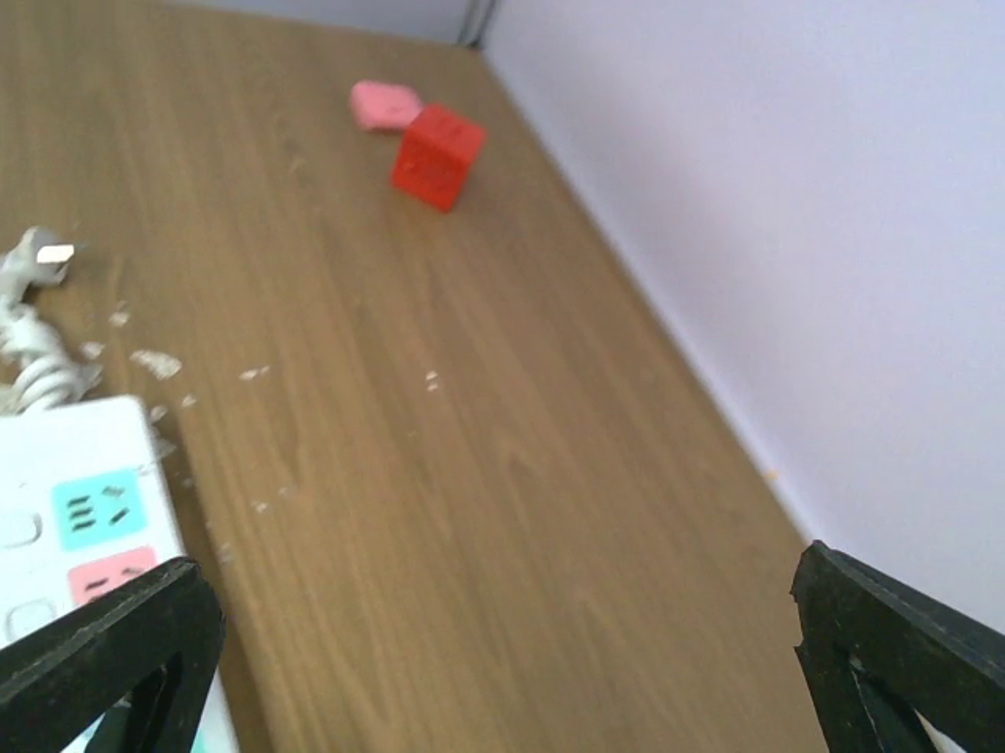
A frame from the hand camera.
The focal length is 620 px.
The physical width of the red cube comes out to 2 in.
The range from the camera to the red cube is 20 in.
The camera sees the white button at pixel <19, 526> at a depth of 11 in.
